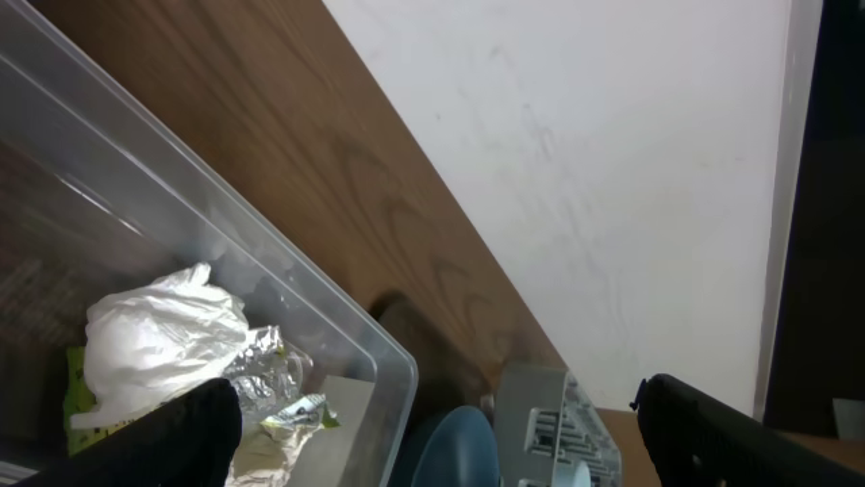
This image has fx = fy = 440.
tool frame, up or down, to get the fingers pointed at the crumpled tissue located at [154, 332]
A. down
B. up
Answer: A
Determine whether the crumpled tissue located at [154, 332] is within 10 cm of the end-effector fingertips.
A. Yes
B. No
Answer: B
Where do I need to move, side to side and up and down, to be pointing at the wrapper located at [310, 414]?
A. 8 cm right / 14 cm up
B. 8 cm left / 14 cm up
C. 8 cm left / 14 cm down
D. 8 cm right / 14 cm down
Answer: C
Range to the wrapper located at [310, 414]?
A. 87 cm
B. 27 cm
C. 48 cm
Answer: B
